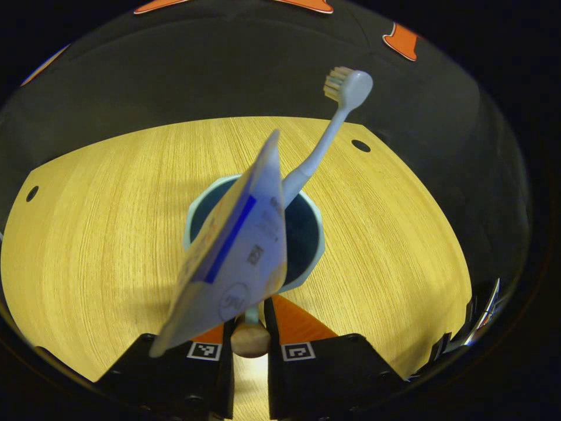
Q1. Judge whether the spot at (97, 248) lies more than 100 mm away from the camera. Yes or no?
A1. yes

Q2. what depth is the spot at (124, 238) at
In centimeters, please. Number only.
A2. 22

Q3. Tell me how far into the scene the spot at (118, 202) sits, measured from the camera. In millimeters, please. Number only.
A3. 252

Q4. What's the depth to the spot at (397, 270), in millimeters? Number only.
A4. 290

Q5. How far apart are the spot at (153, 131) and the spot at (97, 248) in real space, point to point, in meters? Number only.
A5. 0.37

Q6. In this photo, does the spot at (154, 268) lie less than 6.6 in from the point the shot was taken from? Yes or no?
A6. no

